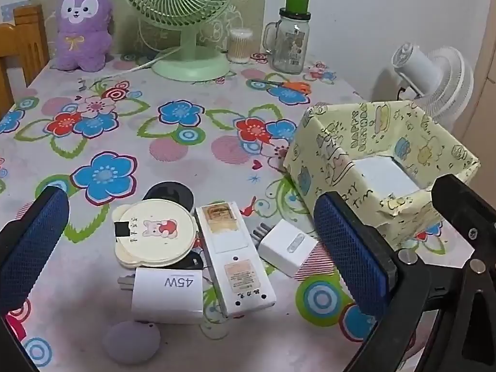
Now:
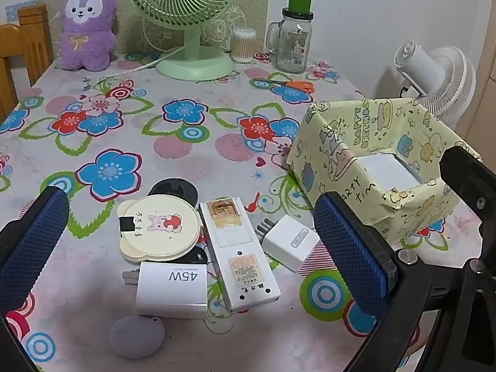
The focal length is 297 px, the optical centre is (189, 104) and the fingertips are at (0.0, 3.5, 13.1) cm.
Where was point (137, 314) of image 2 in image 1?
[133, 319]
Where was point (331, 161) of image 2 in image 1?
[328, 166]
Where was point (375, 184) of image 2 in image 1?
[372, 190]
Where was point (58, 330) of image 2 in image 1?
[55, 335]
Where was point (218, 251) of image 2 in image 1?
[213, 257]
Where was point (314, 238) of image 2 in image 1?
[311, 243]
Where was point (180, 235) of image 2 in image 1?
[175, 240]
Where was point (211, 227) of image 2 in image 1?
[207, 232]
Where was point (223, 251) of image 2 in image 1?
[219, 257]
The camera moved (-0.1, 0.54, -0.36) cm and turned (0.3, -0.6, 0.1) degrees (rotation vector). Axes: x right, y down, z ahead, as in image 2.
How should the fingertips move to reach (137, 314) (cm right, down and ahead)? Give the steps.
Match in image 1: (133, 319)
Lens distortion: too large to triangulate
Depth ≈ 19.5 cm
Right of the camera ≈ -4.2 cm
Down from the camera ≈ 17.1 cm
From the fingertips = (right, down, depth) - fingertips = (-4.2, 17.1, 19.5) - (0.0, 3.5, 13.1) = (-4.2, 13.6, 6.4) cm
Would the fingertips close on that exact spot? no
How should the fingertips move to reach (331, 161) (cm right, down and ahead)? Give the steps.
Match in image 1: (328, 166)
Lens distortion: too large to triangulate
Depth ≈ 26.2 cm
Right of the camera ≈ 13.8 cm
Down from the camera ≈ 5.6 cm
From the fingertips = (right, down, depth) - fingertips = (13.8, 5.6, 26.2) - (0.0, 3.5, 13.1) = (13.8, 2.1, 13.1) cm
Would the fingertips close on that exact spot? no
